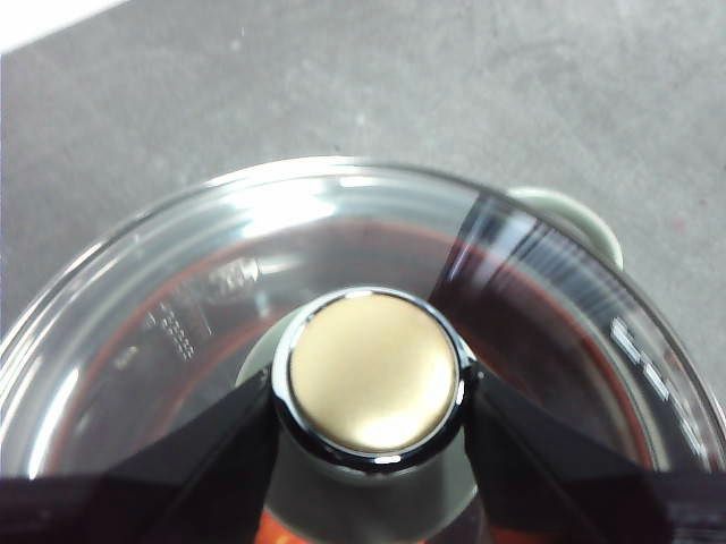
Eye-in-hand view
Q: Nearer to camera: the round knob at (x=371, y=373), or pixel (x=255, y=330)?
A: Going with the round knob at (x=371, y=373).
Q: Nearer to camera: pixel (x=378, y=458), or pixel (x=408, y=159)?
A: Going with pixel (x=378, y=458).
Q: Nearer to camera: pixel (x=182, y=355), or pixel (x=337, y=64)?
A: Going with pixel (x=182, y=355).
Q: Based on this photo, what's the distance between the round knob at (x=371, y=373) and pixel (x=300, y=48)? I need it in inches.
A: Somewhere around 17.9 inches.
